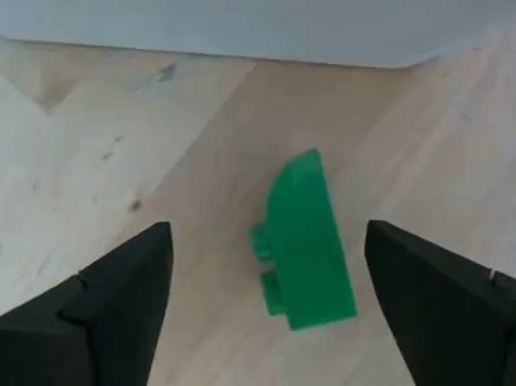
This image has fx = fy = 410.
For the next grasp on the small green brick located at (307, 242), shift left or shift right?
right
